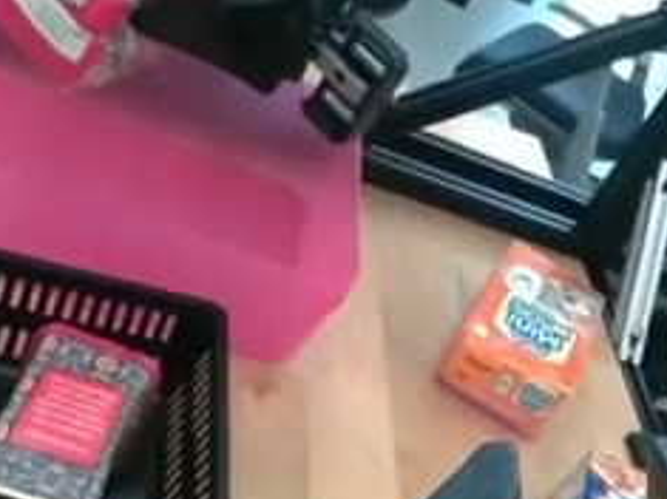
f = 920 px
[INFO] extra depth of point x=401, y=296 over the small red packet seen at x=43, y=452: 0.262 m
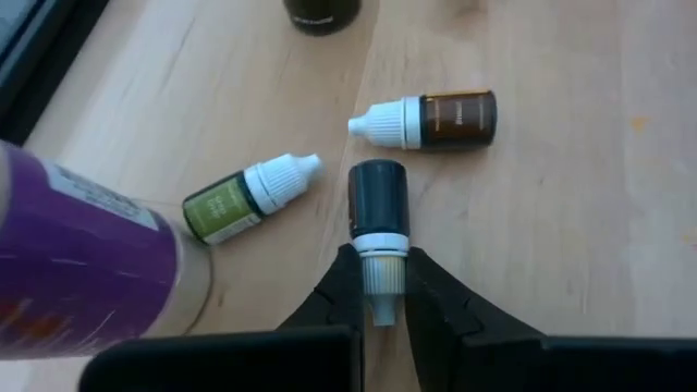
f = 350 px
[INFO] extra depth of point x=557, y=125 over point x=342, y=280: 0.036 m
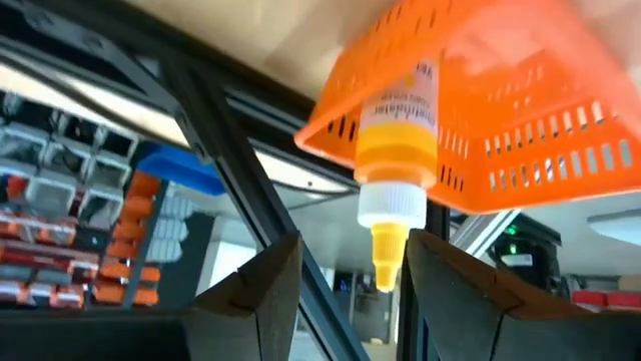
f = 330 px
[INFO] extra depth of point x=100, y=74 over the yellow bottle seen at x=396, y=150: 0.063 m
